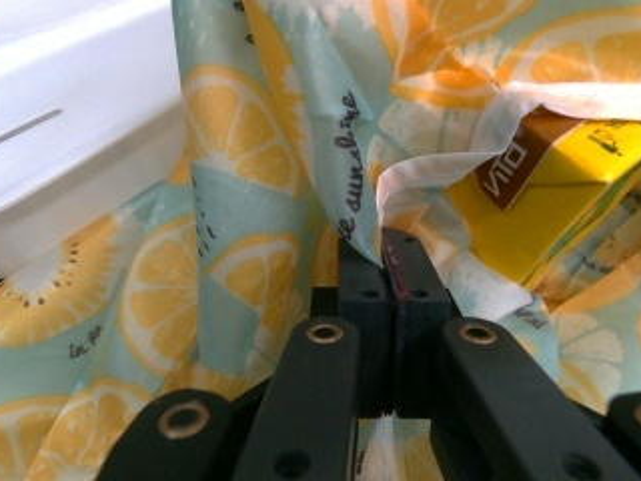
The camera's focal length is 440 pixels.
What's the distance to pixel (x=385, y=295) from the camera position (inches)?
3.3 in

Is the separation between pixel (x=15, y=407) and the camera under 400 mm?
yes

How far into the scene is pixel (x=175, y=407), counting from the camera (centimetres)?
6.1 cm

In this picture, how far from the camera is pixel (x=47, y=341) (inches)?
7.0 in

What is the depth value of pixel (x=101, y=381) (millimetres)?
170 mm

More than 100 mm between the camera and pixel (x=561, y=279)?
yes

